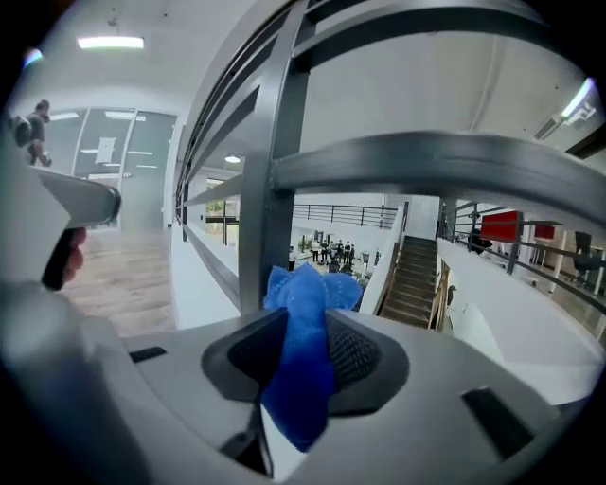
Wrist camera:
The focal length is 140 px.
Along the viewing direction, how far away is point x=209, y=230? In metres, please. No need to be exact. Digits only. 5.60
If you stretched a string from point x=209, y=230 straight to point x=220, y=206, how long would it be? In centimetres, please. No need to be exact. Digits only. 117
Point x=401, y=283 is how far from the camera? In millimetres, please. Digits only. 3366
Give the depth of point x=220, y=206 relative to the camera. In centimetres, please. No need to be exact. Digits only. 578
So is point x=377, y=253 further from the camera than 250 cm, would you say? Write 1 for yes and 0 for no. 1
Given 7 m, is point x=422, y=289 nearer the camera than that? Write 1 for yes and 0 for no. 1
